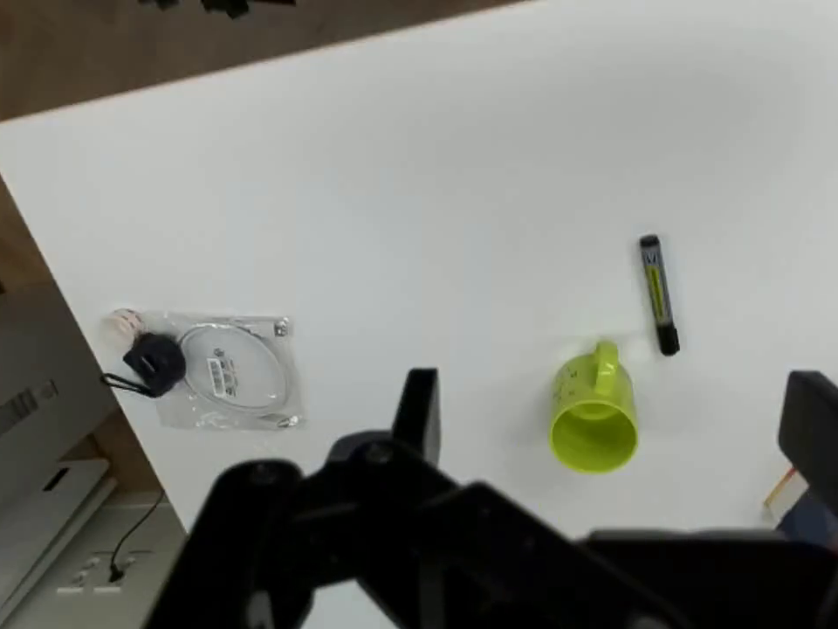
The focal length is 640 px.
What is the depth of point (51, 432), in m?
1.64
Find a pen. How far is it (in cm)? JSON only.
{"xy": [649, 243], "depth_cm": 60.6}
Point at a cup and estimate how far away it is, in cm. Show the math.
Pixel: (594, 431)
Edges: (593, 352), (593, 473)
Apparent size = 473 - 352 = 121 px
Physical size ≈ 12.5 cm
Depth = focal length · physical size / apparent size = 640 · 12.5 / 121 = 66.1 cm
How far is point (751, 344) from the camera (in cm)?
64.9
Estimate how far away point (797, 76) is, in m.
0.54
